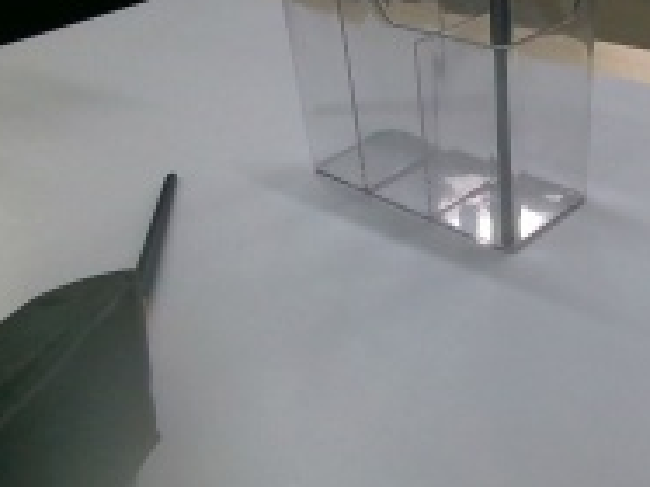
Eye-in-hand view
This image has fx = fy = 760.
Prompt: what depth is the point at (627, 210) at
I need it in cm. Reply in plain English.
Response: Roughly 30.7 cm from the viewpoint.

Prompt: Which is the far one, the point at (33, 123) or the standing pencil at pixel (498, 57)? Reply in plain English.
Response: The farther one is the point at (33, 123).

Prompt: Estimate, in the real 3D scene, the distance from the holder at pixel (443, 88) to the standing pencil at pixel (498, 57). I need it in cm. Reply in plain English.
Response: Close to 3.2 cm.

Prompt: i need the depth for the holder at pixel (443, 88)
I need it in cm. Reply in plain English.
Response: Its depth is about 27.6 cm.

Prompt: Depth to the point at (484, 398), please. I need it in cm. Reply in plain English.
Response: The point at (484, 398) sits about 23.1 cm away.

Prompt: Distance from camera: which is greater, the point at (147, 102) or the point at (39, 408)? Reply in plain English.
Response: the point at (147, 102)

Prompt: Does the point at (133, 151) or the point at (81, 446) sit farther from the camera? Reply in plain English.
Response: The point at (133, 151).

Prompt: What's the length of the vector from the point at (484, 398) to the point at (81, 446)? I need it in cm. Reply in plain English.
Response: 17.7 cm or so.

